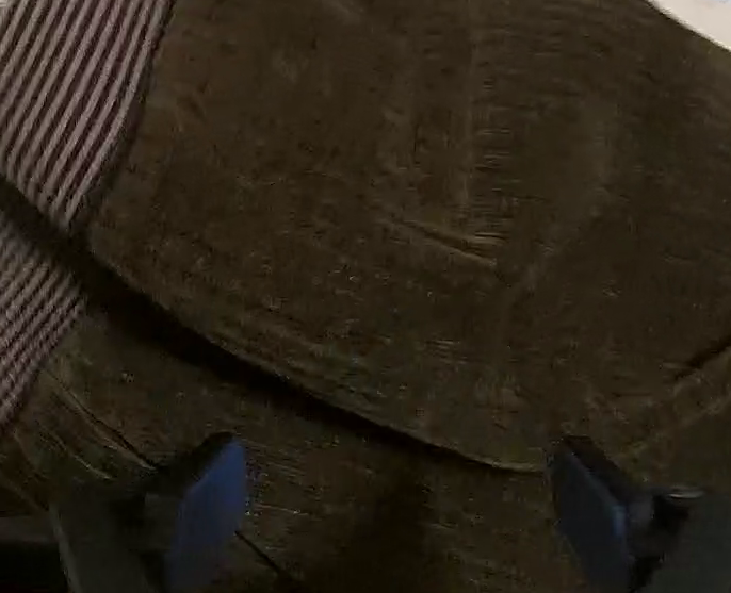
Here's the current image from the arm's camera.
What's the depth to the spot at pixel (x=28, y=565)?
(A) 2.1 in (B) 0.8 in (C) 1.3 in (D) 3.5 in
D

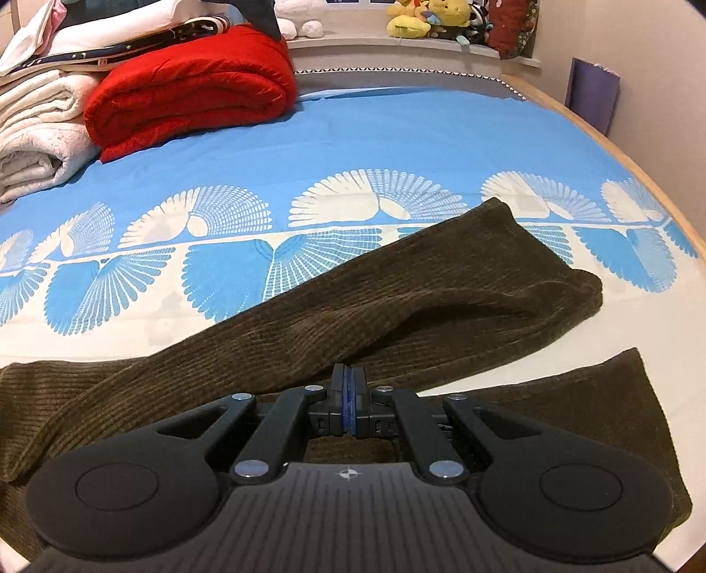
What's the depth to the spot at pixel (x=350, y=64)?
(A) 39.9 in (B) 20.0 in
A

